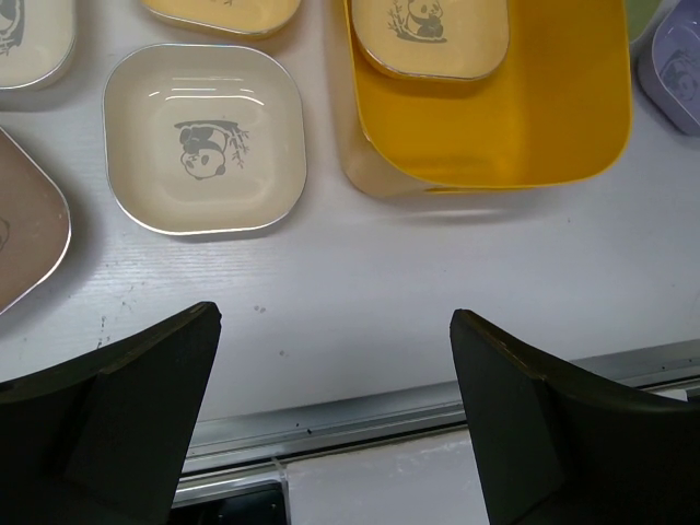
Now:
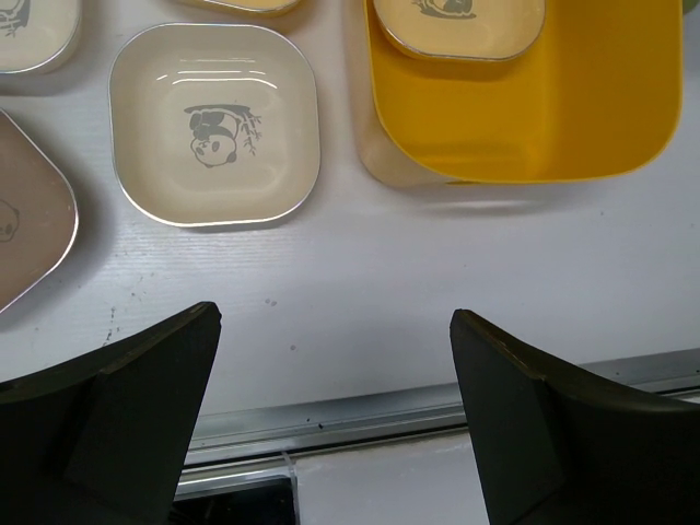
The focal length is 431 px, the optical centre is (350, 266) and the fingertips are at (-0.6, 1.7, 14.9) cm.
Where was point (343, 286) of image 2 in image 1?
[330, 292]
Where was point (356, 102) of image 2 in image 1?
[339, 118]
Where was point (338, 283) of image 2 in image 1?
[325, 290]
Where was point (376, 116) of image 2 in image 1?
[360, 130]
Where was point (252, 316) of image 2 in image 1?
[241, 323]
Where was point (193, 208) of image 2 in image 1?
[184, 217]
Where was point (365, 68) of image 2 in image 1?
[349, 86]
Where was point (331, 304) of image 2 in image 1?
[319, 310]
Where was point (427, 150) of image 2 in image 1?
[407, 162]
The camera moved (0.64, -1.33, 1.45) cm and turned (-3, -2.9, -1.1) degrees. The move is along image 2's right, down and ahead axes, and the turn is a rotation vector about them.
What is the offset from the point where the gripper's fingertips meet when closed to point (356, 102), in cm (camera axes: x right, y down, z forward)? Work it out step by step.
In image 1: (339, 118)
Lens distortion: small, but the shift is too small to rely on once the turn is undone
Depth: about 32.9 cm
Right of the camera = (x - centre x) * depth / focal length = (356 - 350) * 32.9 / 431 = 0.5 cm
Down from the camera = (y - centre y) * depth / focal length = (102 - 266) * 32.9 / 431 = -12.5 cm
Offset = (right, down, depth) - fingertips = (0.5, -12.5, 32.9) - (-0.6, 1.7, 14.9) = (1.1, -14.2, 18.0) cm
Would closing now pinch that exact spot? no
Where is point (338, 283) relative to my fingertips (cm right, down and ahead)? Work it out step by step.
In image 1: (325, 290)
Lens distortion: small
Corrected for the turn = (325, 290) rotated by (3, 2.9, 1.1) degrees = (347, 267)
Disparity in y = 267 - 283 = -16 px
Pixels from centre = 267 - 266 = 1 px
Depth = (focal length * move down - pixels from centre * move ahead) / disparity = (431 * (-1.33) - 1 * 1.45) / (-16) = (-573.23 - 1.45) / (-16) = -574.68 / (-16) = 35.9 cm
Right of the camera = (x - centre x) * depth / focal length = (338 - 350) * 35.9 / 431 = -1.0 cm
Down from the camera = (y - centre y) * depth / focal length = (283 - 266) * 35.9 / 431 = 1.4 cm
Offset = (right, down, depth) - fingertips = (-1.0, 1.4, 35.9) - (-0.6, 1.7, 14.9) = (-0.4, -0.3, 21.0) cm
Would closing now pinch that exact spot? no
